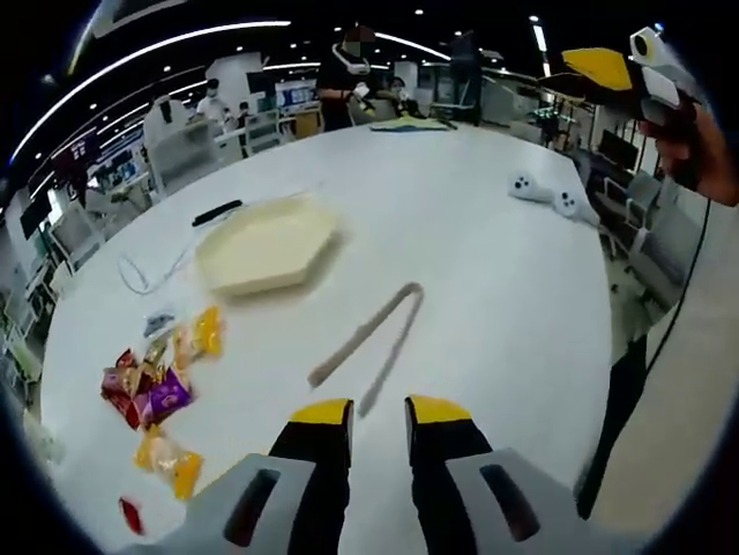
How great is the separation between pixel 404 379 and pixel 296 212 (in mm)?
309

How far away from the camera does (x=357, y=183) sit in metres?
0.484

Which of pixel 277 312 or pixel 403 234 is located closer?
pixel 277 312

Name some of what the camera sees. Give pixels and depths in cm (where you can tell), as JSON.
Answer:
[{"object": "thin cable", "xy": [139, 271]}, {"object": "cream hexagonal container", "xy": [265, 242], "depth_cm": 32.9}, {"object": "white table", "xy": [497, 300], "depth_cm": 24.4}, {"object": "black bar", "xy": [217, 213], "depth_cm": 40.8}]

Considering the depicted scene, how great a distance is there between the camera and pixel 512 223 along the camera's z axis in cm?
36.3

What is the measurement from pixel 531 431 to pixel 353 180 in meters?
0.522

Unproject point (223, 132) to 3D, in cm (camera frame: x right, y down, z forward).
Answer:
(-226.2, -224.9, 262.3)

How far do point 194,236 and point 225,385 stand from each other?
0.341 m

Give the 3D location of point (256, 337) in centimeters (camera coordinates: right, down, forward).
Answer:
(-11.6, 5.3, 21.8)

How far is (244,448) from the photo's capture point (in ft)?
0.457

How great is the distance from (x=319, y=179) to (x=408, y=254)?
1.104 feet

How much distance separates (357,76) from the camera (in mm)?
1058

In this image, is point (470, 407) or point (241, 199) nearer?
point (470, 407)

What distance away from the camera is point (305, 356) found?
0.669 ft

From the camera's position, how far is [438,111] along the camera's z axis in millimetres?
1573

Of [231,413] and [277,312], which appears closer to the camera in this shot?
[231,413]

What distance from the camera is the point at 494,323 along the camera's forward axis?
22.2 cm

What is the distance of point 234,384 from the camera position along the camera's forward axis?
18.0cm
